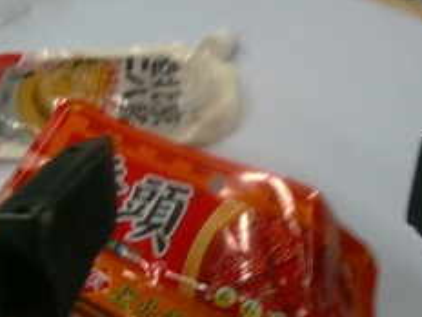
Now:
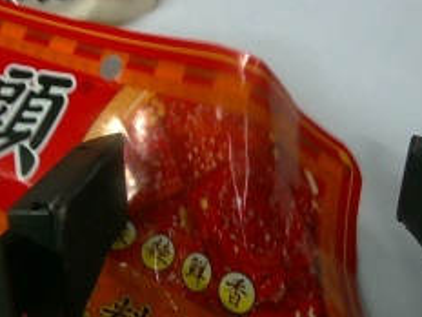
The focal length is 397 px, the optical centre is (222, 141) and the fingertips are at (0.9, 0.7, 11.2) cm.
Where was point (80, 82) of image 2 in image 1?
[196, 192]
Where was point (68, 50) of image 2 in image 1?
[186, 168]
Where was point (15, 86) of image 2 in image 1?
[151, 190]
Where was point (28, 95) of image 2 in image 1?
[159, 198]
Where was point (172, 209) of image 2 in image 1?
[261, 283]
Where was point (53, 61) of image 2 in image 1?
[176, 174]
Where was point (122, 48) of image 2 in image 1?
[225, 170]
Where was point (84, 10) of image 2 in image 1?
[188, 135]
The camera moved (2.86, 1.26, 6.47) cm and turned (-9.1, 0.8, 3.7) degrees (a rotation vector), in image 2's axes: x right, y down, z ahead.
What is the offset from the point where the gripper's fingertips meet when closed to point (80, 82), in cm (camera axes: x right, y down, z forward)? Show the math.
Match in image 1: (196, 192)
Lens distortion: small
Corrected for the turn = (196, 192) rotated by (9.1, -0.8, -3.7) degrees = (192, 130)
Disparity in x = 192 − 80 = 112 px
Pixels from centre = 192 − 222 = -30 px
Depth = (focal length × move right − pixels from centre × move ahead) ÷ disparity = (397 × 2.86 − (-30) × 6.47) ÷ 112 = (1135.42 − (-194.1)) ÷ 112 = 1329.52 ÷ 112 = 11.9 cm
Right of the camera = (x − centre x) × depth ÷ focal length = (80 − 222) × 11.9 ÷ 397 = -4.3 cm
Down from the camera = (y − centre y) × depth ÷ focal length = (82 − 141) × 11.9 ÷ 397 = -1.8 cm
From the fingertips = (right, down, depth) − fingertips = (-4.3, -1.8, 11.9) − (0.9, 0.7, 11.2) = (-5.2, -2.5, 0.7) cm
Between the fingers? no
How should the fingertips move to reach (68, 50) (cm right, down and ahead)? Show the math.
Match in image 1: (186, 168)
Lens distortion: small
Corrected for the turn = (186, 168) rotated by (9.1, -0.8, -3.7) degrees = (180, 107)
Disparity in x = 180 − 68 = 112 px
Pixels from centre = 180 − 222 = -42 px
Depth = (focal length × move right − pixels from centre × move ahead) ÷ disparity = (397 × 2.86 − (-42) × 6.47) ÷ 112 = (1135.42 − (-271.74)) ÷ 112 = 1407.16 ÷ 112 = 12.6 cm
Right of the camera = (x − centre x) × depth ÷ focal length = (68 − 222) × 12.6 ÷ 397 = -4.9 cm
Down from the camera = (y − centre y) × depth ÷ focal length = (50 − 141) × 12.6 ÷ 397 = -2.9 cm
From the fingertips = (right, down, depth) − fingertips = (-4.9, -2.9, 12.6) − (0.9, 0.7, 11.2) = (-5.8, -3.6, 1.4) cm
Between the fingers? no
